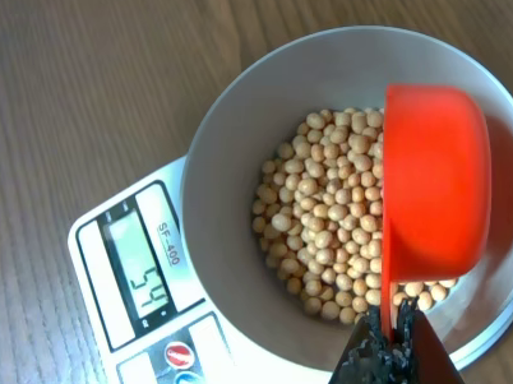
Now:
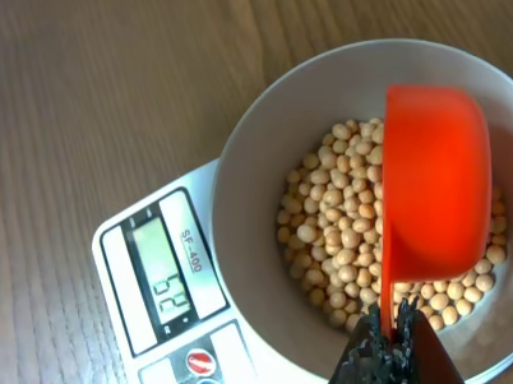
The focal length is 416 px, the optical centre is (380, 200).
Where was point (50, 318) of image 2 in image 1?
[26, 315]
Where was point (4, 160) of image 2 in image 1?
out of view
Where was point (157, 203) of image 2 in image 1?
[133, 197]
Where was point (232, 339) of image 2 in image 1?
[211, 331]
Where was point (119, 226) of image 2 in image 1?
[95, 221]
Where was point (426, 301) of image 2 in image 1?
[402, 288]
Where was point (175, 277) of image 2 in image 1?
[153, 270]
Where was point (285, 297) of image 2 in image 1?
[260, 286]
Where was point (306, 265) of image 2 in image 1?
[282, 255]
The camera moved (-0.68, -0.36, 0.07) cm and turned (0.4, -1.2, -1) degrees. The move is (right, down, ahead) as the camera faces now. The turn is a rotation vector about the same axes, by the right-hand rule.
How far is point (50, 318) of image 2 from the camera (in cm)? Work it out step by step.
In image 1: (26, 315)
Lens distortion: small
With the camera's turn undone = (26, 315) rotated by (-0.4, 1.2, 1) degrees = (38, 310)
Shift in x = 38 - 50 = -12 px
Pixels from centre = 38 - 380 = -342 px
Depth = (focal length · move right - pixels from centre · move ahead) / shift = (416 · (-0.68) - (-342) · 0.07) / (-12) = (-282.88 - (-23.94)) / (-12) = -258.94 / (-12) = 21.6 cm
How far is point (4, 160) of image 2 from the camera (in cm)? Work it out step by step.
In image 1: out of view, so can't triangulate
Depth ≈ 24.8 cm
